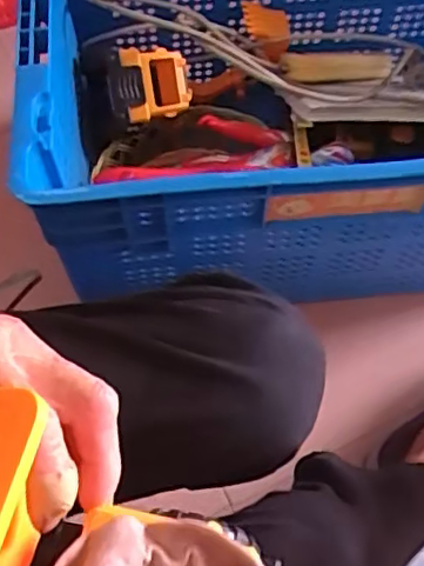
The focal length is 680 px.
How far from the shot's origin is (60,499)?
0.781 ft

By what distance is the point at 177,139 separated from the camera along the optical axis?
89.4cm

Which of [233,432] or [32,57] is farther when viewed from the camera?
[32,57]

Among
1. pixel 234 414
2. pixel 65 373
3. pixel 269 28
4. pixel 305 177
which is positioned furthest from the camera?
pixel 269 28

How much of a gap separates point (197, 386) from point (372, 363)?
51.4cm

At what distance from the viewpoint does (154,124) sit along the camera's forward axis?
35.04 inches

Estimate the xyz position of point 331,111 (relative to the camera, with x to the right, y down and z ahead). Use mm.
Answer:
(132, -190, 758)

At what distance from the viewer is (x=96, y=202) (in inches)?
22.48

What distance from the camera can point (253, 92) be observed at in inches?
35.97

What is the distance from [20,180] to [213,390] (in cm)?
31.0

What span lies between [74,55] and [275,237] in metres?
0.324

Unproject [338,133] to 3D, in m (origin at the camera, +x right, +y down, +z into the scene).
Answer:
(0.145, -0.171, 0.787)

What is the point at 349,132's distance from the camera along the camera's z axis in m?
0.784

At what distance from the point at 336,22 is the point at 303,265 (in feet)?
1.184

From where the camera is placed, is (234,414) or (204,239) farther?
(204,239)

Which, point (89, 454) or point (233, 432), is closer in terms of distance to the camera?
point (89, 454)

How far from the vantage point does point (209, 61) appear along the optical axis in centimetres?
92.3

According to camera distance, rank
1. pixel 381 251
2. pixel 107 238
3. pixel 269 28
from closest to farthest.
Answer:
pixel 107 238 → pixel 381 251 → pixel 269 28

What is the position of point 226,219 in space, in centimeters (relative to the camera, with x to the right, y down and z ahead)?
(1.3, -6.0, 64.1)

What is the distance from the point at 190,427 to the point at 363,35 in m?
0.731

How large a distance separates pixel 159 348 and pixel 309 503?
0.124m

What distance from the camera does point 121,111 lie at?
0.763 metres

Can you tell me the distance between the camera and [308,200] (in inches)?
24.49
